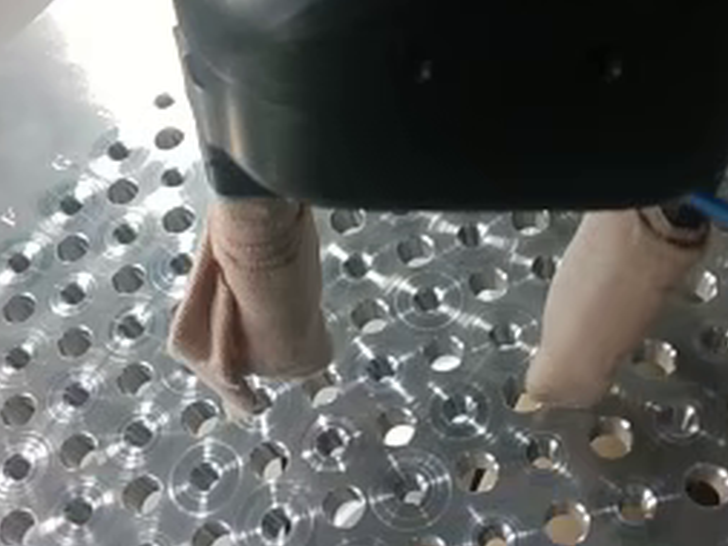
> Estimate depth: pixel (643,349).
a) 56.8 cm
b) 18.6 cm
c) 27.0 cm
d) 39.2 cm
b
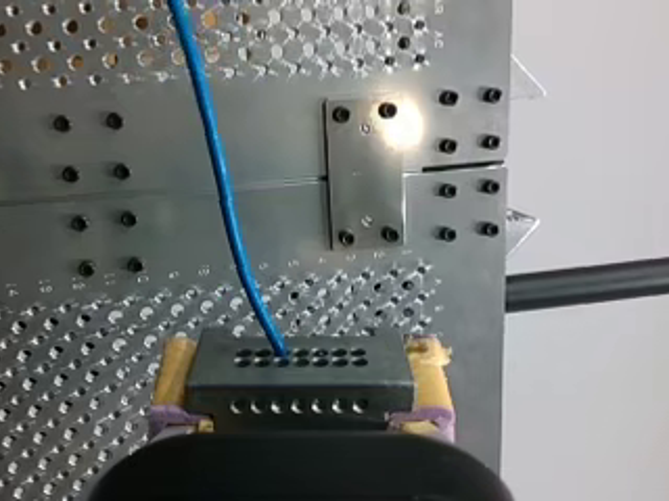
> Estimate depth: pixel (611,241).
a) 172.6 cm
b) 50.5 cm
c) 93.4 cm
b
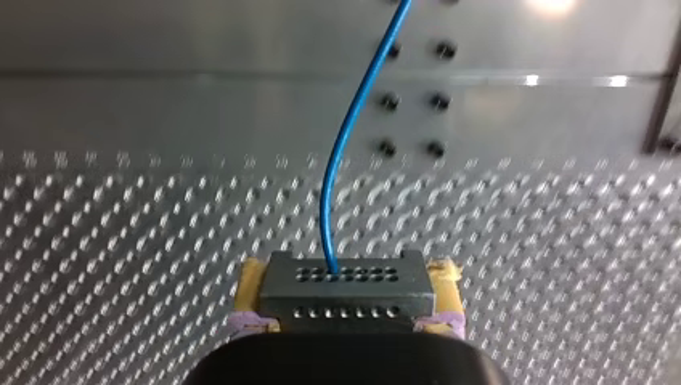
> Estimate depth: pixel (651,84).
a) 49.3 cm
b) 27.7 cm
b
